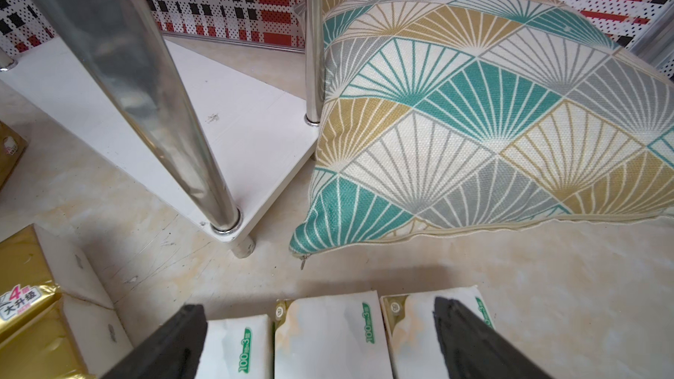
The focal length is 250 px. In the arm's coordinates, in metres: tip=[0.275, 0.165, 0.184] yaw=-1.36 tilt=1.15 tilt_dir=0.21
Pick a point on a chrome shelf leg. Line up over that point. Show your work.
Chrome shelf leg: pixel (175, 114)
Spot straight below the gripper: (321, 360)
Offset right in the image: about -0.081 m
Offset up in the image: about 0.092 m
Image right, in the arm's axes = (cos(yaw), sin(yaw)) = (cos(-1.36), sin(-1.36)) = (0.209, -0.978)
Image up, in the arm's axes = (-sin(yaw), cos(yaw)) = (0.978, 0.209)
Move = offset right * image right + offset up * image up = -0.081 * (0.209, -0.978) + 0.092 * (0.978, 0.209) = (0.073, 0.098) m
Target = tip + move = (0.275, 0.165) + (0.073, 0.098) = (0.348, 0.263) m
Length of the move = sqrt(0.073^2 + 0.098^2) = 0.122 m
Lined up to begin with (within 0.02 m)? 0.122 >= 0.02, so no
